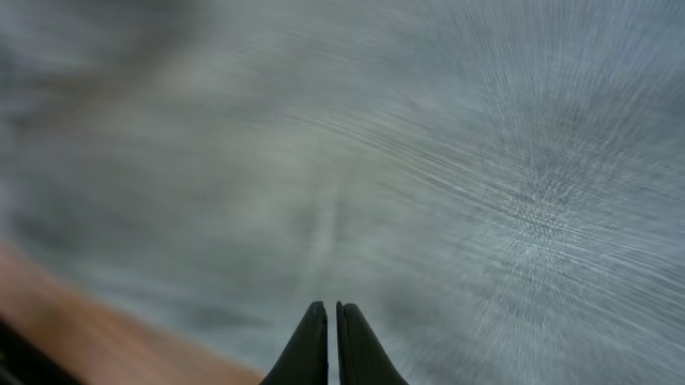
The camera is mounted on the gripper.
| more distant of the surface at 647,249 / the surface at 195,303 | the surface at 195,303 |
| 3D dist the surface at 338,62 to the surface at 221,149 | 65 millimetres |
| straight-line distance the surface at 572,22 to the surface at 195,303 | 207 millimetres |
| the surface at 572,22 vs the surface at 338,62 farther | the surface at 338,62 |
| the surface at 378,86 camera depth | 111 millimetres |
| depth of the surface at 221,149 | 148 millimetres |
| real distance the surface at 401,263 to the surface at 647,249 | 72 millimetres |
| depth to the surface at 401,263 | 130 millimetres |
